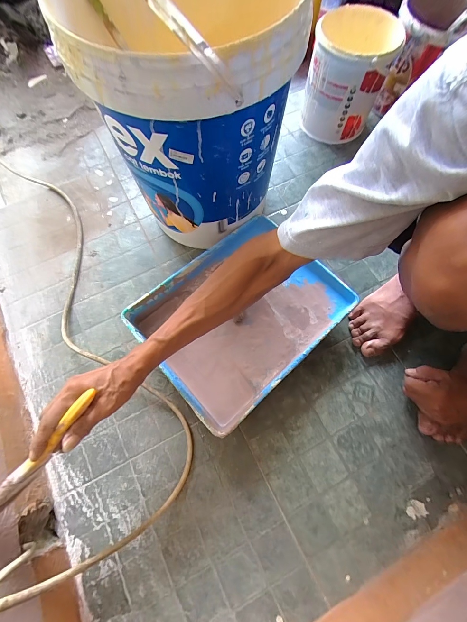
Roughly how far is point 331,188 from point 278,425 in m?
0.405

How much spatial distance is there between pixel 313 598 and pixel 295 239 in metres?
0.536

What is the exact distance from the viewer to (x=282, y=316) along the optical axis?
1.732 feet

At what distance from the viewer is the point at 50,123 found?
89.8 cm

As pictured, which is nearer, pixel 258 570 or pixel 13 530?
pixel 13 530

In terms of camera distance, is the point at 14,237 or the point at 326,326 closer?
the point at 326,326

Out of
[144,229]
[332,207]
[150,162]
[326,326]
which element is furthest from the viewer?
[144,229]

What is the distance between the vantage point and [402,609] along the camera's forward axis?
0.358 meters

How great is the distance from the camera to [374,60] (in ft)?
1.803

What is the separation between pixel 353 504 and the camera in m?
0.451

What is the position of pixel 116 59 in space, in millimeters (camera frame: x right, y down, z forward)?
(-116, -250, 266)

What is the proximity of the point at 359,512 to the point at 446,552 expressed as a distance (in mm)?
119

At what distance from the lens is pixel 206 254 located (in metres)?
0.526

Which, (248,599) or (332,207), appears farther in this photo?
(248,599)

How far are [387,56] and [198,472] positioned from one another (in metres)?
0.906

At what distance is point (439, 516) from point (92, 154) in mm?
1220

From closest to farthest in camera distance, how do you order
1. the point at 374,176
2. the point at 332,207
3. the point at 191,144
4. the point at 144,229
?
the point at 374,176 → the point at 332,207 → the point at 191,144 → the point at 144,229

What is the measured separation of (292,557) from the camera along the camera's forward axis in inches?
16.89

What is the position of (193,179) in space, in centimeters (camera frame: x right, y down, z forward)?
(-6.1, -19.9, 40.7)

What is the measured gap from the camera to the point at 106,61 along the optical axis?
0.892 feet

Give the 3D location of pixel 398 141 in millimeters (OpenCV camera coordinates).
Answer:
(118, -120, 191)

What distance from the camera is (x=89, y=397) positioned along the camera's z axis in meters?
0.328

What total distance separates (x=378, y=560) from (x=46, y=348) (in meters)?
0.699
